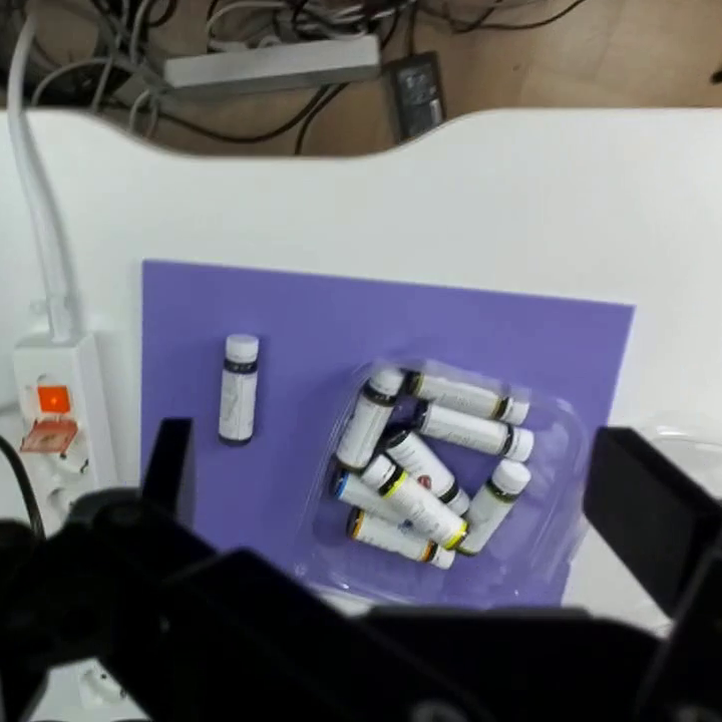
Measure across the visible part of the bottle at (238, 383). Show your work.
Actual size ≈ 8.1 cm
Edges: (234, 445), (242, 334)
Size in the image = √((242 - 234)² + (445 - 334)²) = 111 px
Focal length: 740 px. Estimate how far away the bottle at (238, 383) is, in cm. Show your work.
Depth = focal length · actual size / size in the image = 740 · 8.1 / 111 = 54.0 cm
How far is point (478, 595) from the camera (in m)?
0.570
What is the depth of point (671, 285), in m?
0.470
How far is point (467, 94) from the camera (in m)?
1.104
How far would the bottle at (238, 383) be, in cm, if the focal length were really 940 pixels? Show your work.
Depth = focal length · actual size / size in the image = 940 · 8.1 / 111 = 68.6 cm
